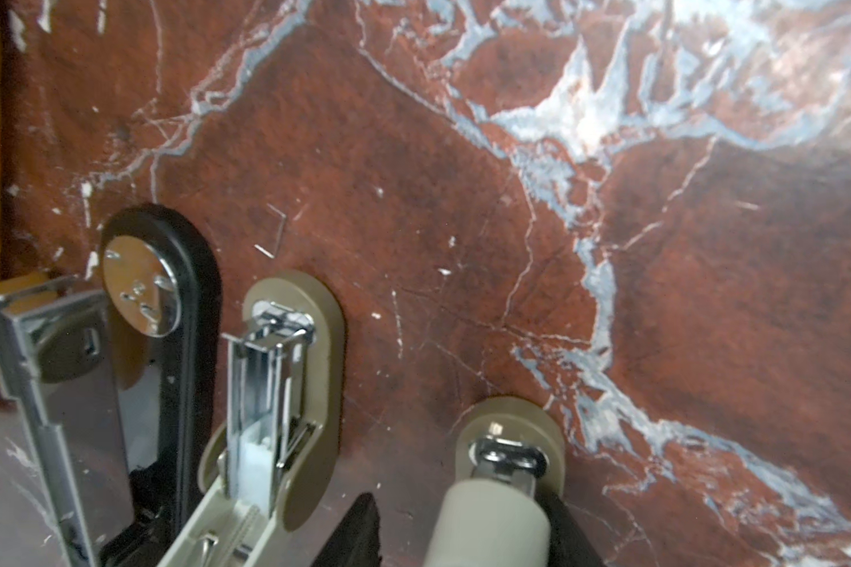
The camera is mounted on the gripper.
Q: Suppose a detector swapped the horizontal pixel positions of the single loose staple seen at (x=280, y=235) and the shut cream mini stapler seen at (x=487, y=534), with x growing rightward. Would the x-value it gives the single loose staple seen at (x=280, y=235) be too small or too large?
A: too large
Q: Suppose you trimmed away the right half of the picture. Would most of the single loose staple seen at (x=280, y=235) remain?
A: yes
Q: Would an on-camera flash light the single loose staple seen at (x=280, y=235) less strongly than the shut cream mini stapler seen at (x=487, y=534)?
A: yes
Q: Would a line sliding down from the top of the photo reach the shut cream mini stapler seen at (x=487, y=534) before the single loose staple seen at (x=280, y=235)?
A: no
